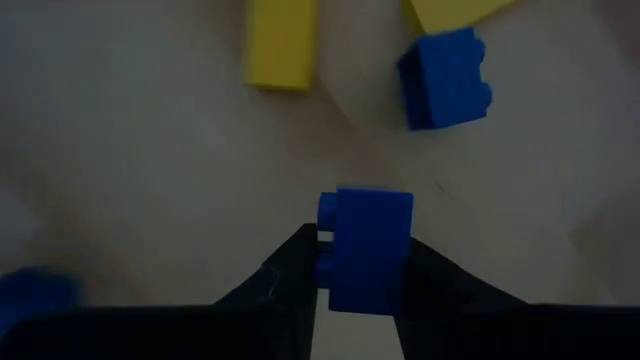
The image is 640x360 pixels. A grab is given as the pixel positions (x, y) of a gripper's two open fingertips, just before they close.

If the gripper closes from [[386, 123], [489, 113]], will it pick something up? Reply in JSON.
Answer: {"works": true}

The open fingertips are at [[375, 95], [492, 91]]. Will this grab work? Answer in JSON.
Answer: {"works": true}

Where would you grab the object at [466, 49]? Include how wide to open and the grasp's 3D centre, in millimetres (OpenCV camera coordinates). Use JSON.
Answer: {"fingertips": [[380, 99], [489, 77]], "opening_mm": 46, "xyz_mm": [46, -39, 135]}

